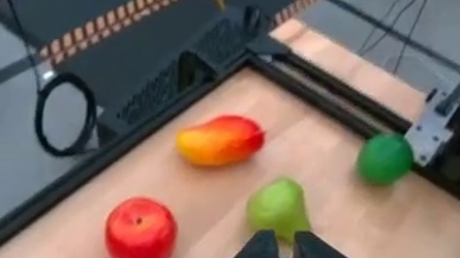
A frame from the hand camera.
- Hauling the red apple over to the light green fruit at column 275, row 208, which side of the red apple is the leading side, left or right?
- Right.
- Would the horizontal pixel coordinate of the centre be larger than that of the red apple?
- Yes.
